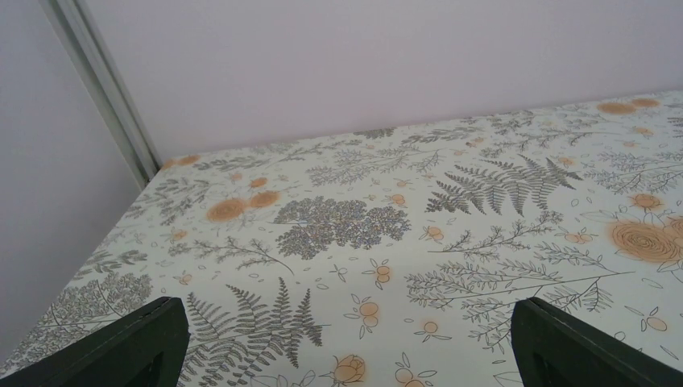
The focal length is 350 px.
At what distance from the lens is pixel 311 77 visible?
45.1cm

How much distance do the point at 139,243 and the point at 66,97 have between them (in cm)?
18.3

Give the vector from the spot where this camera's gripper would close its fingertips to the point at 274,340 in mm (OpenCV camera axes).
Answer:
(-47, 63, 134)

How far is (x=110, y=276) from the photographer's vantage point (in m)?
0.302

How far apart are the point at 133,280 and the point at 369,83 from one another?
1.131 ft

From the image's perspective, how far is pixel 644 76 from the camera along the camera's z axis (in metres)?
0.460

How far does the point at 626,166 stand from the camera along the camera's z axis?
0.338 m

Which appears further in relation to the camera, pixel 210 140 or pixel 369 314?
pixel 210 140

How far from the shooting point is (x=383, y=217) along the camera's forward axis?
32.1 centimetres

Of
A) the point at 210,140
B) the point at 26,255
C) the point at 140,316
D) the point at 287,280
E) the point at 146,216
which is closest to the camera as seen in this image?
the point at 140,316

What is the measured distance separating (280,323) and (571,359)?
20.0cm

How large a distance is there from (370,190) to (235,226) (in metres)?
0.139

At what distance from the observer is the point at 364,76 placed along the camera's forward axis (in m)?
0.451

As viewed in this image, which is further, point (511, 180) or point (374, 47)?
point (374, 47)

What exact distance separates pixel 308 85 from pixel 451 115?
200 millimetres

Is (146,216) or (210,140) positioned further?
(210,140)

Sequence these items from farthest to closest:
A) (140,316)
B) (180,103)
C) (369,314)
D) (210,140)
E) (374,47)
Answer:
(210,140)
(180,103)
(374,47)
(369,314)
(140,316)

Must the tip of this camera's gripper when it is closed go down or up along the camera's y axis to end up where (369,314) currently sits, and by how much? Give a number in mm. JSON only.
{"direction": "down", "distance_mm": 48}

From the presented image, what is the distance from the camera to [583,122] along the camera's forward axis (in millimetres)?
424

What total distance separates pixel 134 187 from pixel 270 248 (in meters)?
0.271

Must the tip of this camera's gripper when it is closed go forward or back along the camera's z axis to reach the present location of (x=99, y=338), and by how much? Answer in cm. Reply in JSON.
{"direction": "back", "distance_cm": 2.7}

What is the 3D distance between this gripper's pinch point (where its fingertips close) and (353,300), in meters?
0.159

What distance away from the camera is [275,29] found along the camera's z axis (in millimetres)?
416

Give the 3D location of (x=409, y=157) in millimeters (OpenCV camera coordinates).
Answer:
(78, -41, 408)

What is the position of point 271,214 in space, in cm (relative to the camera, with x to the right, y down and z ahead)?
(-7.1, 2.2, 34.8)

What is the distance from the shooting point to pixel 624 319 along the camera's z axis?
209 millimetres

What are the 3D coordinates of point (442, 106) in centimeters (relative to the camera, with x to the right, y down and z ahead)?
(13.6, -11.7, 47.7)
